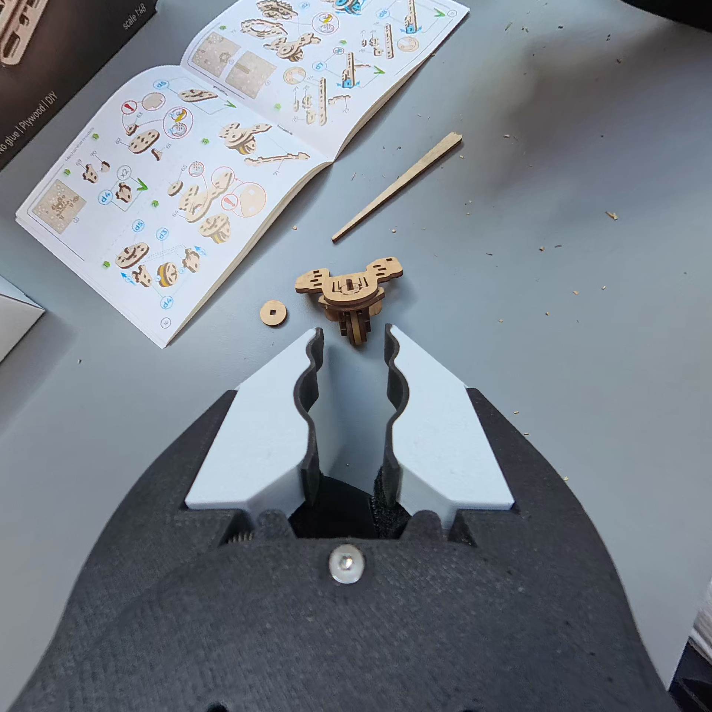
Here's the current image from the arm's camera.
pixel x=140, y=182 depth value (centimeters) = 18.4
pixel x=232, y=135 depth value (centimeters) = 18.4
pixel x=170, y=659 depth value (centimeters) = 4.1
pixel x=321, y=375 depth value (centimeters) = 16.0
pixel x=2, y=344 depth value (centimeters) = 16.5
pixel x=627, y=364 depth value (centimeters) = 15.3
